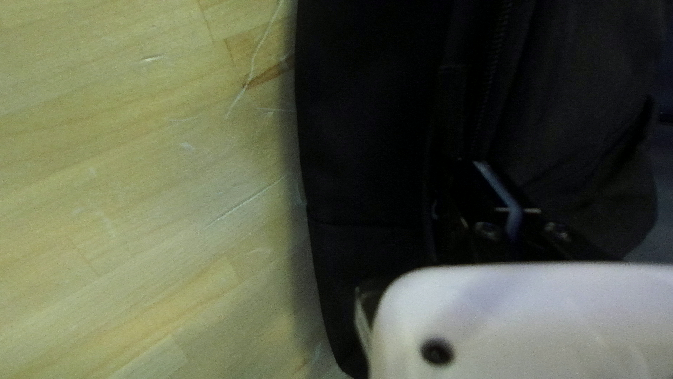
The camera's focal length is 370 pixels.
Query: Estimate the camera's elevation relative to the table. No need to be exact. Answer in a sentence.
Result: It's 20 cm up.
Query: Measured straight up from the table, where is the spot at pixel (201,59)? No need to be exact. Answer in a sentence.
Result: Its height is 0 cm.
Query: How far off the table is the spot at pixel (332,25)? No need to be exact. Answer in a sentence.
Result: Its height is 4 cm.
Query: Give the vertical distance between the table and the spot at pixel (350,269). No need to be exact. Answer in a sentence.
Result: Its height is 5 cm.
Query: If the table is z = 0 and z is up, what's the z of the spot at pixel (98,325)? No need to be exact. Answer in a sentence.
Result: It's 0 cm up.
